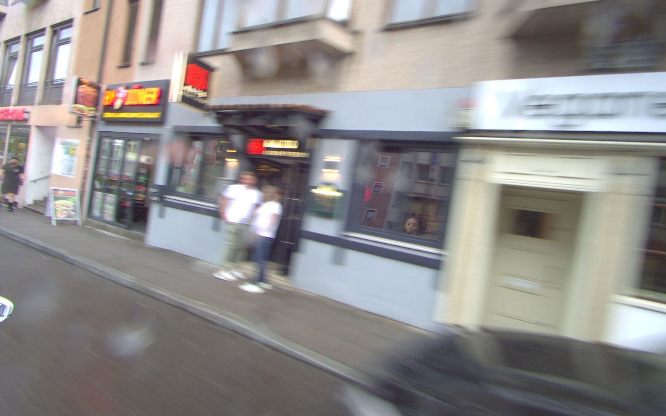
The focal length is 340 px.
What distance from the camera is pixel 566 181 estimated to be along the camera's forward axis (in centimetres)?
412

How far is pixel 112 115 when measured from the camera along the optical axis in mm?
9372

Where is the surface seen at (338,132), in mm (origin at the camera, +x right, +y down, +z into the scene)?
(70, -1365, 5745)

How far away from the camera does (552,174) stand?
4.20 meters

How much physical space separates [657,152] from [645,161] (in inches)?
5.9

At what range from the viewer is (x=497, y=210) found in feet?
17.3

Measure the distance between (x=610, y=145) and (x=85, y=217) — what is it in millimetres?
12258

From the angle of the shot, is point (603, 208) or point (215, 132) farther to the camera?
point (215, 132)

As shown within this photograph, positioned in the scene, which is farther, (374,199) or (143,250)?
(374,199)

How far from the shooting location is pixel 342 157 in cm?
570

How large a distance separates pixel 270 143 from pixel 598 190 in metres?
5.15

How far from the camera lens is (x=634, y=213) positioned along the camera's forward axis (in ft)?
12.3

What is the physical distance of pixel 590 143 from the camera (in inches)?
153

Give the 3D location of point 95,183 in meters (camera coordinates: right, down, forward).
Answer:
(-7.15, -0.98, 10.25)

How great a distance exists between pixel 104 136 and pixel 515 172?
35.1 ft

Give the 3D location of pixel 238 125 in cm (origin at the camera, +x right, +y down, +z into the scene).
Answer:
(-173, -159, 616)

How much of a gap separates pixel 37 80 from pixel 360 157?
46.0 ft

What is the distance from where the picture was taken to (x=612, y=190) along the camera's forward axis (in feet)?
12.7

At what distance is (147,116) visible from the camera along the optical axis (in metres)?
8.58

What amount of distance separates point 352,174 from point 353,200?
1.33 feet

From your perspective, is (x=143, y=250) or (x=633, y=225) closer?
(x=633, y=225)

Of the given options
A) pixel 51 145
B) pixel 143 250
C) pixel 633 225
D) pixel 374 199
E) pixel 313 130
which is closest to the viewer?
pixel 633 225

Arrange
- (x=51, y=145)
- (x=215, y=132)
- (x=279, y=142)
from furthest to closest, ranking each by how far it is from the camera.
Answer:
(x=51, y=145) > (x=215, y=132) > (x=279, y=142)
